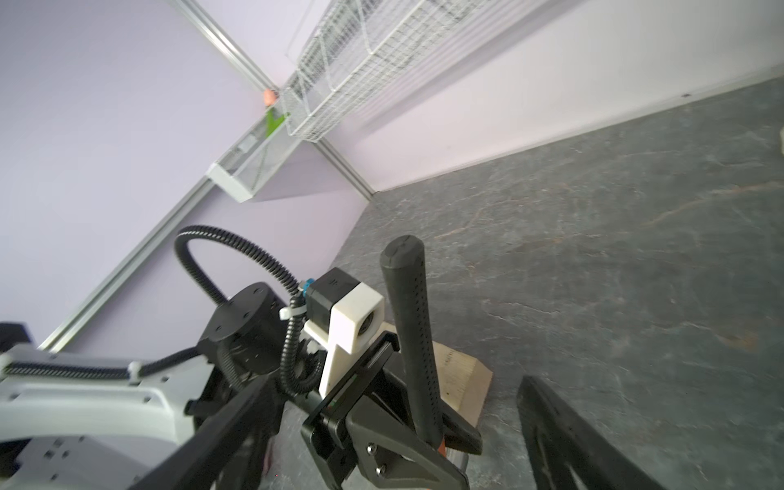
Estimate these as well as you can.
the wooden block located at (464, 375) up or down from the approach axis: down
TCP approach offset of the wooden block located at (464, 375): 15 cm
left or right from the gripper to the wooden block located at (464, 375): right
